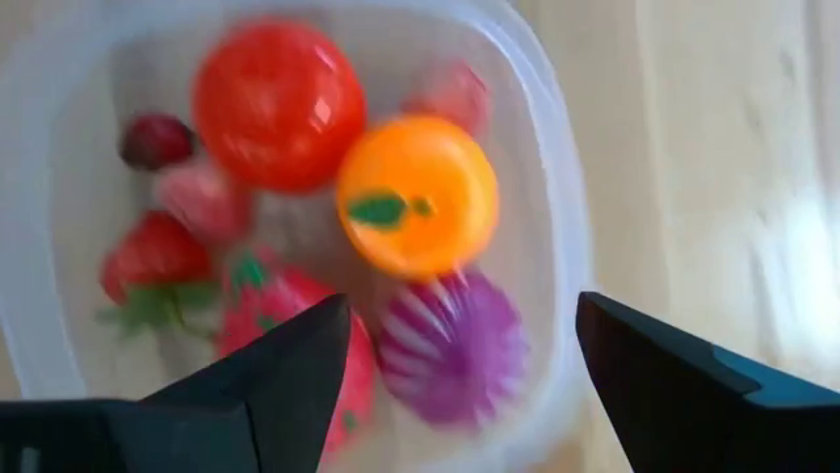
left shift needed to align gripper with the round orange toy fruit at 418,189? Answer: yes
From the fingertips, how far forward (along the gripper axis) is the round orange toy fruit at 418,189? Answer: 1.0 inches
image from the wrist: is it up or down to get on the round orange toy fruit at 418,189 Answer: up
